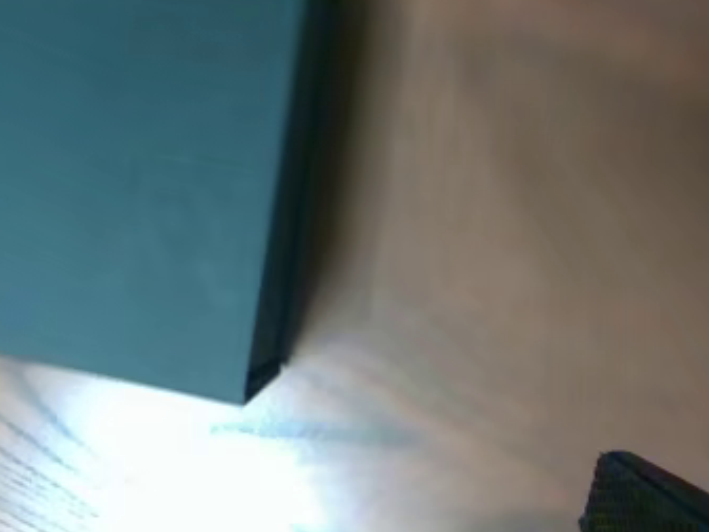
- Give the depth of the point at <353, 463> relative to the camera. Tell me briefly.
- It's roughly 31.7cm from the lens.
- Which would the camera see as farther away: the point at <133, 182> or the point at <648, 252>? Tell me briefly.
- The point at <648, 252> sits farther back.
- depth check: the point at <98, 250> vs the point at <374, 119>, which is farther
Tell me briefly.
- The more distant is the point at <374, 119>.
- Looking at this photo, what's the depth of the point at <467, 387>? Tell me briefly.
- The point at <467, 387> sits about 31.5cm away.
